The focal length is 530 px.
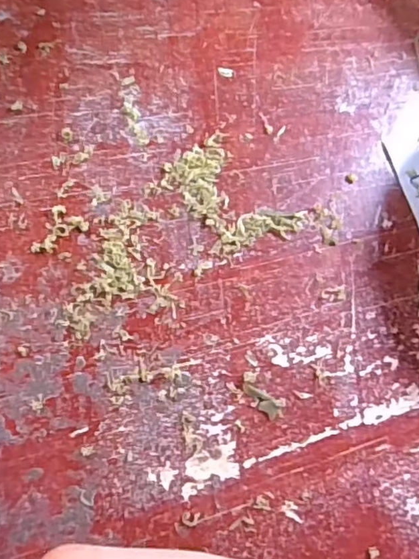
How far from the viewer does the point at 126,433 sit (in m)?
0.163

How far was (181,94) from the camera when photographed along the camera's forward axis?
17.9 cm

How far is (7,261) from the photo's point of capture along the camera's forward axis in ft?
0.532

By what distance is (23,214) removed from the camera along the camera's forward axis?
0.540ft

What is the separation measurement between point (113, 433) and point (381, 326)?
3.73 inches

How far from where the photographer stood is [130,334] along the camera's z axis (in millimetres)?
166

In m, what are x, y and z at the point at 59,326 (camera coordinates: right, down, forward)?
(-0.046, 0.014, 0.162)

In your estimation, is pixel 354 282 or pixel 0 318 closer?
pixel 0 318

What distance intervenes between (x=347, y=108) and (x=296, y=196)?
38 mm

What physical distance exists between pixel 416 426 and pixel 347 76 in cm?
12.2

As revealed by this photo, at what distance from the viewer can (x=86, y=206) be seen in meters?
0.168

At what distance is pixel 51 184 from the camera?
0.549 feet

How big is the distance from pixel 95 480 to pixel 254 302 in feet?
0.241

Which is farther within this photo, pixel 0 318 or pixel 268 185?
pixel 268 185

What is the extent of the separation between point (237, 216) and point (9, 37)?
0.310 feet

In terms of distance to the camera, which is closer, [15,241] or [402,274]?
[15,241]

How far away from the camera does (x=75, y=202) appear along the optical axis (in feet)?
0.550

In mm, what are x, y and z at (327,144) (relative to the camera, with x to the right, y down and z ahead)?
(41, -47, 186)

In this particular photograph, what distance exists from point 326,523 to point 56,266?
0.117 meters

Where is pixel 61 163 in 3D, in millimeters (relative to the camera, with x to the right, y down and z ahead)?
(-48, -37, 169)

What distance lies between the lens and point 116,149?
0.565 ft
